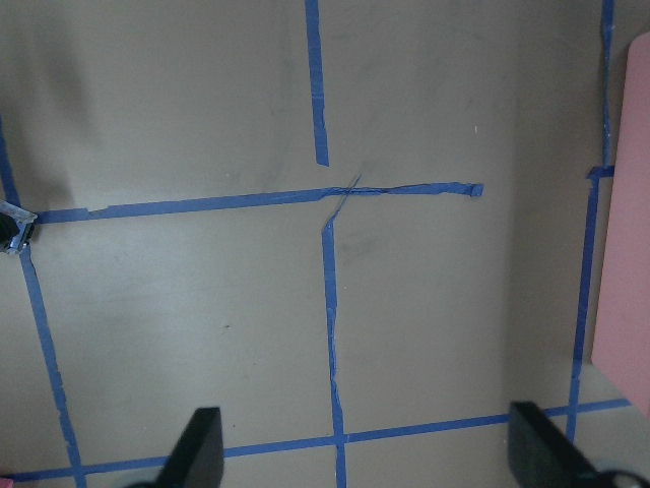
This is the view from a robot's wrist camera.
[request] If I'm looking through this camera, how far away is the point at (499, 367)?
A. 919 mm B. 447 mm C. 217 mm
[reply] B
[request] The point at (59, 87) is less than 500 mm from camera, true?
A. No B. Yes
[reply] B
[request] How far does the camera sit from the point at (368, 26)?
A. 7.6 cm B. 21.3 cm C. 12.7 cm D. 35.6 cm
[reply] D
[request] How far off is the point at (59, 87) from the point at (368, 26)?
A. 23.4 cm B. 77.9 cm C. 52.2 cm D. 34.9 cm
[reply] A
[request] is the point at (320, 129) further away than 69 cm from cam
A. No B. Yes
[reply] A
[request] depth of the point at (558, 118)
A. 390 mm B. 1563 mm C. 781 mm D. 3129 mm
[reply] A
